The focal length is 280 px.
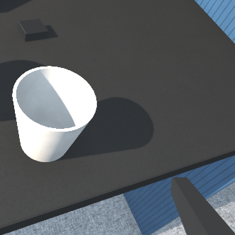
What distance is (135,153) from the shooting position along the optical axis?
35.1 cm

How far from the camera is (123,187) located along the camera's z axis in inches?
12.60

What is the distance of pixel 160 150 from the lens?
367mm

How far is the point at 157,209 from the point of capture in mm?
941

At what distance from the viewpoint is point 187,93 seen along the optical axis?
0.455 metres

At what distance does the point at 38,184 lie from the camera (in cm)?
28.5

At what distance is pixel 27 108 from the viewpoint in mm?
294

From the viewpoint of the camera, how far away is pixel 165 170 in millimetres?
351
